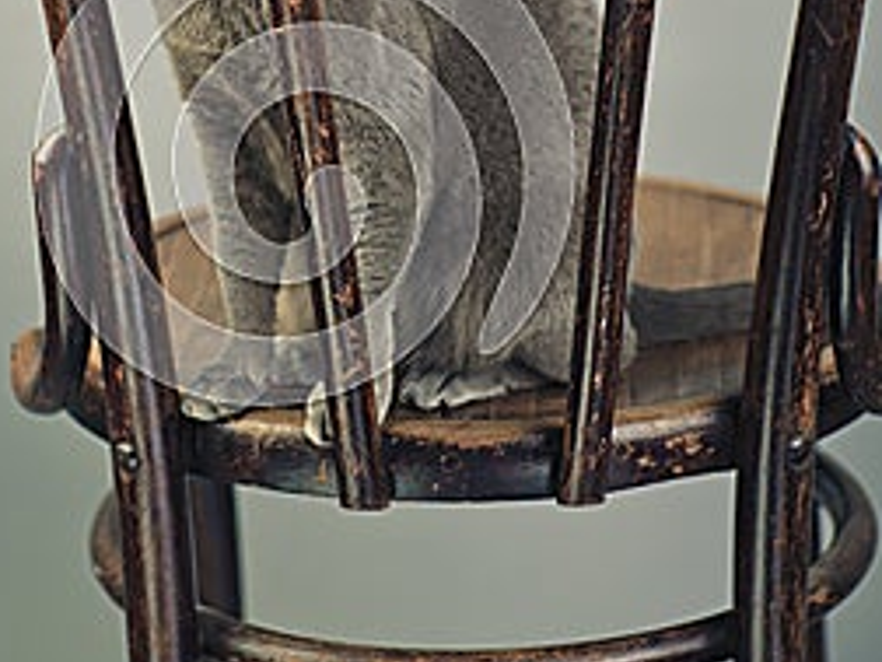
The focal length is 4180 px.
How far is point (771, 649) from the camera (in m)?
2.064
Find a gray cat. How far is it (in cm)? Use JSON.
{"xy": [253, 173], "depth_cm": 213.1}
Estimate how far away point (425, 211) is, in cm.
205.8
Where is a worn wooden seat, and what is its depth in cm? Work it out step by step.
Position in the image: (505, 425)
Endpoints: (22, 397), (827, 355)
Size in the image = √((827 - 22)² + (397 - 355)²) = 806 px
True size ≈ 39.8 cm
Distance from the camera = focal length × true size / size in the image = 4180 × 39.8 / 806 = 206.4 cm
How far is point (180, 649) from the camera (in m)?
2.106
